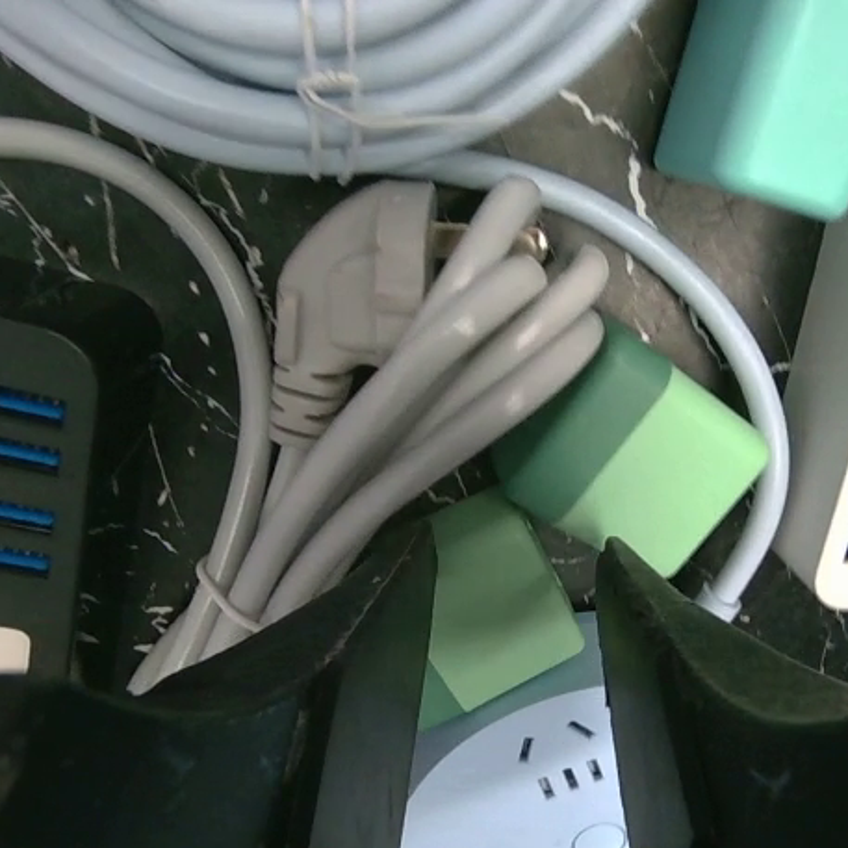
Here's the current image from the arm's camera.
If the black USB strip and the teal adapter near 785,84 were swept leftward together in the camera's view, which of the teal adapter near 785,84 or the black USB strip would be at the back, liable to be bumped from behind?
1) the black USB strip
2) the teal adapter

2

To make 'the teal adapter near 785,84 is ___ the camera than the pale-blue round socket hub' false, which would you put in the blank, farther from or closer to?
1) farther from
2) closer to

1

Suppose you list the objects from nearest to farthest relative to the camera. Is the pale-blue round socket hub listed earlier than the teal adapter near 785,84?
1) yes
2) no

2

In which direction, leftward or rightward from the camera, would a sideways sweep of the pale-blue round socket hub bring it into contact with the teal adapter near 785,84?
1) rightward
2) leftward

1

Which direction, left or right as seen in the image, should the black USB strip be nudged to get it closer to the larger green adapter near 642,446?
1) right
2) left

1

